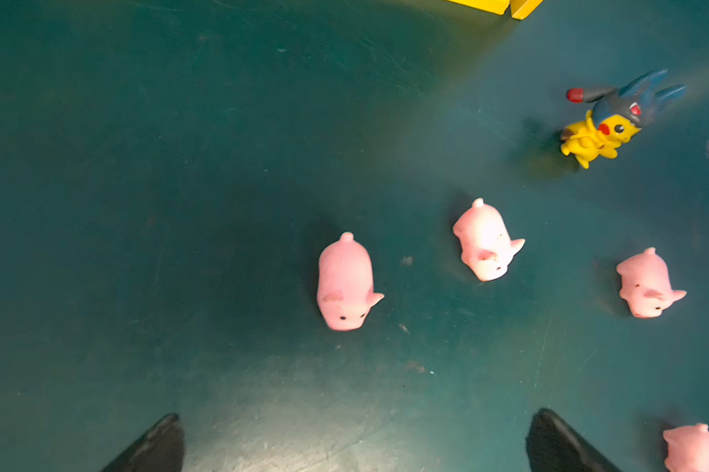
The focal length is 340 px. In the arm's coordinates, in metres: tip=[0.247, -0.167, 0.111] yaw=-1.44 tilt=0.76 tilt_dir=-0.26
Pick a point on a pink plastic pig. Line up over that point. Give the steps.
Pink plastic pig: at (692, 463)
Where the gripper would land: (293, 365)
Error right in the picture ≈ 0.277 m
Error up in the picture ≈ -0.071 m
Picture right, in the arm's axes = (cos(yaw), sin(yaw)) = (cos(-1.44), sin(-1.44)) = (0.130, -0.991)
Picture up, in the arm's axes = (-sin(yaw), cos(yaw)) = (0.991, 0.130)
Move = error right × picture right + error up × picture up = 0.277 × (0.130, -0.991) + (-0.071) × (0.991, 0.130) = (-0.034, -0.284) m
Goal = tip + move = (0.247, -0.167) + (-0.034, -0.284) = (0.213, -0.451) m
Length of the move = √((-0.034)² + (-0.284)²) = 0.286 m
Lined up before the move (within 0.02 m)? 0.286 ≥ 0.02, so no
